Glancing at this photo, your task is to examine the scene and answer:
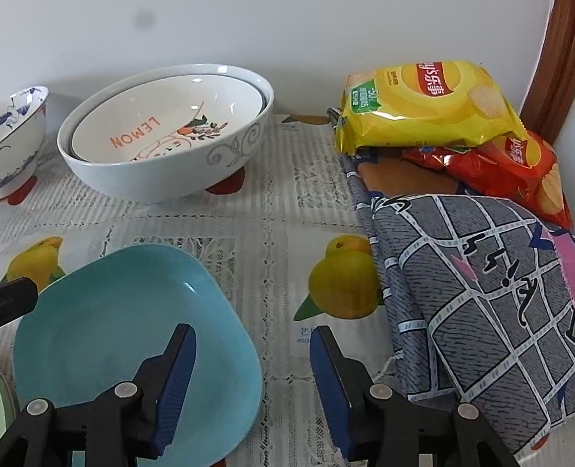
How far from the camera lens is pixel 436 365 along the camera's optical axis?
149 mm

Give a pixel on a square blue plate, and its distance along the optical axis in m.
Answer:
(128,324), 0.168 m

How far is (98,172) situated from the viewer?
17.7 cm

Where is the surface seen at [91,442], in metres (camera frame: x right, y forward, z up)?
(-0.043, 0.046, -0.047)

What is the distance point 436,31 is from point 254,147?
1.002ft

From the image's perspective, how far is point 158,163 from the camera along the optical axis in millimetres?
179

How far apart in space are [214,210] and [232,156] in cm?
5.3

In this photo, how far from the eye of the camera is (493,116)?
0.210 m

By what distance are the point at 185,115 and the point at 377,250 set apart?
245mm

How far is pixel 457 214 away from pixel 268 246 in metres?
0.143

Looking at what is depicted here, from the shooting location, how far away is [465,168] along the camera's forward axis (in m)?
0.264

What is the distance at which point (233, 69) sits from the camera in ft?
0.946

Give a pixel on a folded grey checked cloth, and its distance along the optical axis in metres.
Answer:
[494,294], 0.173 metres

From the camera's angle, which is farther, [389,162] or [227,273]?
[389,162]

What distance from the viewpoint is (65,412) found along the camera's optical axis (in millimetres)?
56

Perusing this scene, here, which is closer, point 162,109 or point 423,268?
point 423,268

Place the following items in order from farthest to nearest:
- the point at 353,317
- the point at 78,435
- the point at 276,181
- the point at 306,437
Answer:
the point at 276,181
the point at 353,317
the point at 306,437
the point at 78,435

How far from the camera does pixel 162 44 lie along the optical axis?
0.947ft

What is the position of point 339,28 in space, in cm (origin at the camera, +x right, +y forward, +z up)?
(6.8, 30.0, 24.2)

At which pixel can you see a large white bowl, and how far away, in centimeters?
[167, 176], 19.2 centimeters

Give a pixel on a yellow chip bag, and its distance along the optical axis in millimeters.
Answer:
(425, 111), 238 millimeters
